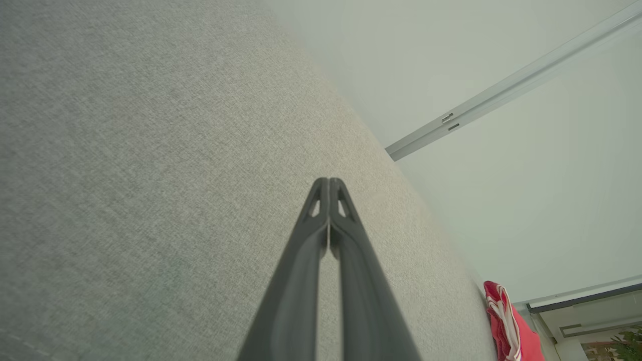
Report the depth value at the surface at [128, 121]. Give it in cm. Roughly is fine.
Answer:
15 cm.
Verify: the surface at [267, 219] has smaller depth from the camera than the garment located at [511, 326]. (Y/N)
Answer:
Y
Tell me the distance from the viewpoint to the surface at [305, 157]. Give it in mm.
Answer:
That's 262 mm.
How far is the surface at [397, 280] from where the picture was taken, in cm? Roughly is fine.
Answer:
It's roughly 29 cm from the lens.
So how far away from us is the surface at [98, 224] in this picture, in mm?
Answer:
Somewhere near 124 mm.
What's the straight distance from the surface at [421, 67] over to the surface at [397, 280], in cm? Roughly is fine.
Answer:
roughly 62 cm
